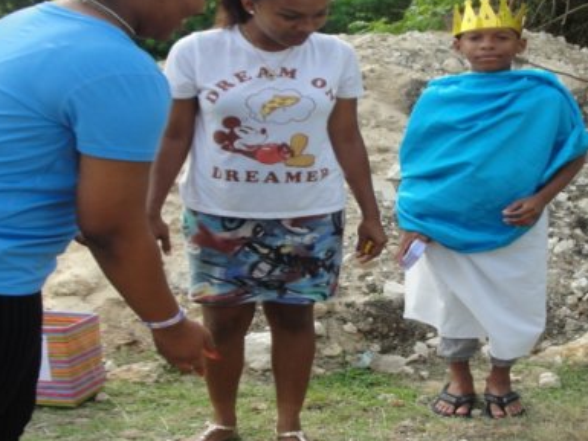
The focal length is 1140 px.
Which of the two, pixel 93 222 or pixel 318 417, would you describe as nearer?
pixel 93 222

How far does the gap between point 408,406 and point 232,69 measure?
1.61 meters

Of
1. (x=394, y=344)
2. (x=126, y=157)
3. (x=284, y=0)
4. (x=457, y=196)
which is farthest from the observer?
(x=394, y=344)

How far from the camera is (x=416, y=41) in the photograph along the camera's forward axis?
24.7 ft

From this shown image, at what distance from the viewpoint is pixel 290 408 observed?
3763 mm

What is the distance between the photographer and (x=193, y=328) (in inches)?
96.7

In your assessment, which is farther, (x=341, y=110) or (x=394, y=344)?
(x=394, y=344)

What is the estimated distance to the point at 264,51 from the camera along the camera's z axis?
3461 millimetres

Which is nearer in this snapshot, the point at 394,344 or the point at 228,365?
the point at 228,365

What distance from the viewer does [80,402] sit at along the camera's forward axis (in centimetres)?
446

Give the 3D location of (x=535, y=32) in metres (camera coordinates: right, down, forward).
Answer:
(1.77, -1.38, 8.28)

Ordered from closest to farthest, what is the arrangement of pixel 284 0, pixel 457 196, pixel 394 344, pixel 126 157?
pixel 126 157
pixel 284 0
pixel 457 196
pixel 394 344

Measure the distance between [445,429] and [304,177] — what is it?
3.85 feet

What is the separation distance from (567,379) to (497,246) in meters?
0.83

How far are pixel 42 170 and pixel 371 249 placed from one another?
1.73 m

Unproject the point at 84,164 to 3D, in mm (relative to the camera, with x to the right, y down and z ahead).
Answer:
(-395, -107, 2193)

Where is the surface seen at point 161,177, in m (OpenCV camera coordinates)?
(-0.41, -0.13, 3.53)

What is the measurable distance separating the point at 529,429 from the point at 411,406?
51 centimetres

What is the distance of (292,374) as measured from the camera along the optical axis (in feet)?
12.2

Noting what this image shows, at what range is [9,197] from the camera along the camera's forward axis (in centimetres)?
223

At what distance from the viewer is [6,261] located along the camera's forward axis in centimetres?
226

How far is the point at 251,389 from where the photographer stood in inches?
180

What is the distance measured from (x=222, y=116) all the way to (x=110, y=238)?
1.26 m
